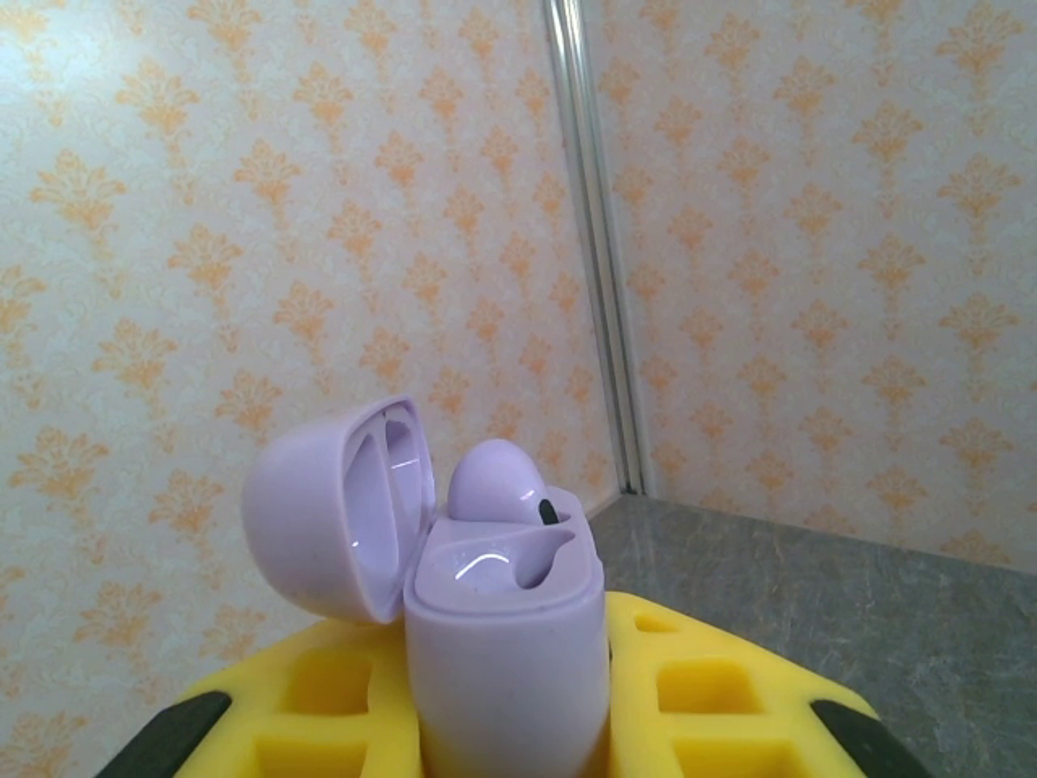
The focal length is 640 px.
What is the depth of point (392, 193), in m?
0.637
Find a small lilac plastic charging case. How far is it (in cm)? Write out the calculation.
Pixel: (498, 595)
Edge pixels: (320, 419), (602, 752)
Size in the image = √((602 - 320)² + (752 - 419)²) = 436 px
Physical size ≈ 4.3 cm
Depth = focal length · physical size / size in the image = 640 · 4.3 / 436 = 6.3 cm
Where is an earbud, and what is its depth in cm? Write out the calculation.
Pixel: (498, 485)
Edge pixels: (452, 478), (546, 483)
Size in the image = √((546 - 452)² + (483 - 478)²) = 94 px
Physical size ≈ 1.2 cm
Depth = focal length · physical size / size in the image = 640 · 1.2 / 94 = 8.2 cm
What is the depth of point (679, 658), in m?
0.066
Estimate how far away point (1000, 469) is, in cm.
61.7
